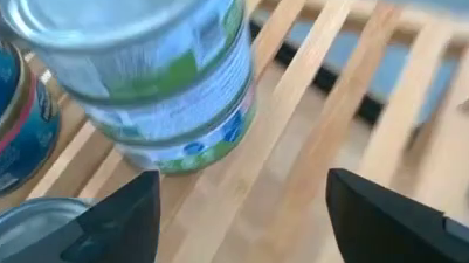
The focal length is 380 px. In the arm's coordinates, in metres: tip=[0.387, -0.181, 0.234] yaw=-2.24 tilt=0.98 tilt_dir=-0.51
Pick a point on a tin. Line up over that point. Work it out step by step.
Tin: pixel (156, 122)
Where the gripper would land: (269, 260)
Error right in the image ≈ -0.034 m
Error up in the image ≈ 0.038 m
Image right, in the arm's axes = (cos(yaw), sin(yaw)) = (cos(-2.24), sin(-2.24)) = (-0.620, -0.784)
Image up, in the arm's axes = (-sin(yaw), cos(yaw)) = (0.784, -0.620)
Move = error right · image right + error up · image up = -0.034 · (-0.620, -0.784) + 0.038 · (0.784, -0.620) = (0.051, 0.003) m
Goal = tip + move = (0.387, -0.181) + (0.051, 0.003) = (0.438, -0.178) m
Length of the move = √(0.051² + 0.003²) = 0.051 m
Lined up before the move (within 0.02 m)? 0.051 ≥ 0.02, so no
